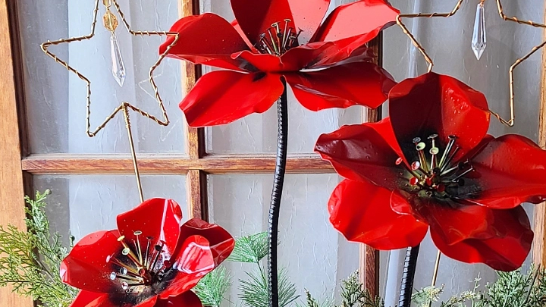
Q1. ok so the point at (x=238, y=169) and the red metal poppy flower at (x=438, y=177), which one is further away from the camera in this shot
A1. The point at (x=238, y=169)

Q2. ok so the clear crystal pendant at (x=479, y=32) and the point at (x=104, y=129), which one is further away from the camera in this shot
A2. The point at (x=104, y=129)

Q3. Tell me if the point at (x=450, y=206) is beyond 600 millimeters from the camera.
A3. No

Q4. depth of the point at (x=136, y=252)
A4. ~570 millimeters

